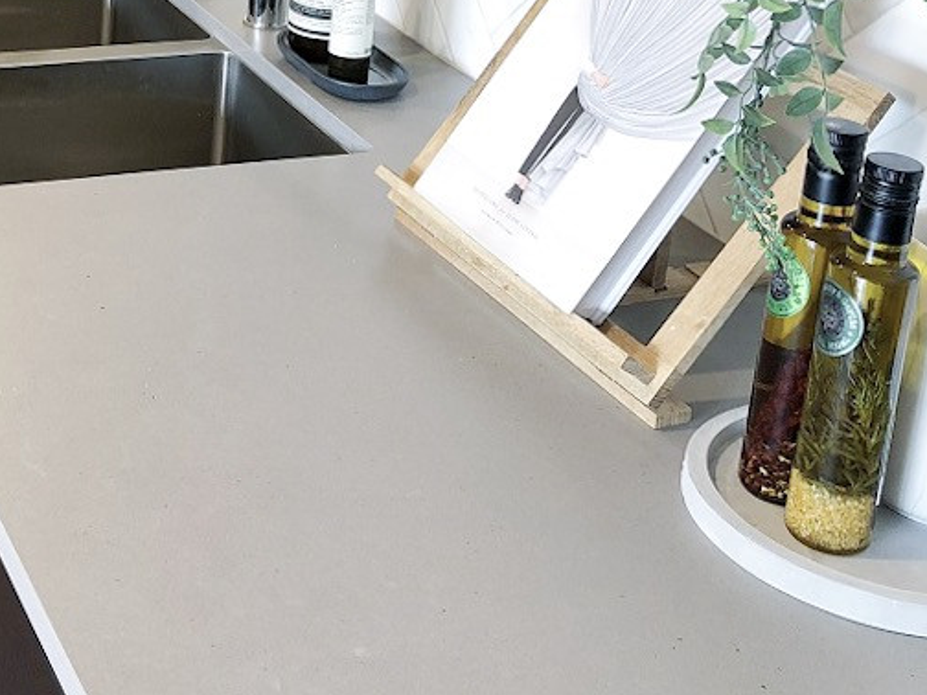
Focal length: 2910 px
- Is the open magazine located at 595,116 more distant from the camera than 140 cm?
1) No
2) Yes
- 2
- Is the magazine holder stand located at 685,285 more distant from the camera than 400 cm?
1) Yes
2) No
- 2
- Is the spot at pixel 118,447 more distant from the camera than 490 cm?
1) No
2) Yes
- 1
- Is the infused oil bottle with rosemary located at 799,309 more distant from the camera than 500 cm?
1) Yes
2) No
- 2
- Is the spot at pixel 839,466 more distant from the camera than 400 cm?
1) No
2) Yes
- 1
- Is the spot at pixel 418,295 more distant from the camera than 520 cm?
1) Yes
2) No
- 2
